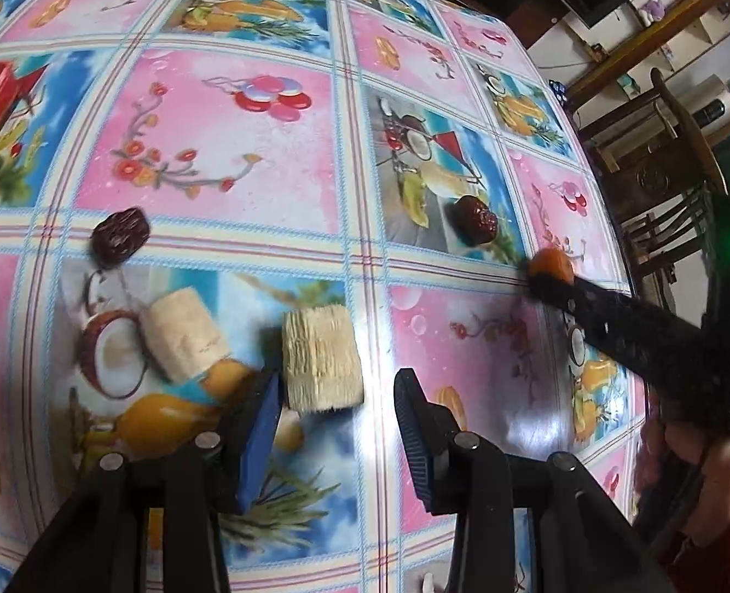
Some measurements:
The distance separating the pale puffed block at pixel (324, 360) and the spot at pixel (467, 250) is roughly 13 centimeters.
The camera sees the pale puffed block at pixel (324, 360) at a depth of 10 centimeters.
The spot at pixel (287, 104) appears at a camera distance of 16 centimeters.
The z-distance from the camera to the spot at pixel (134, 40) is 13 centimeters.
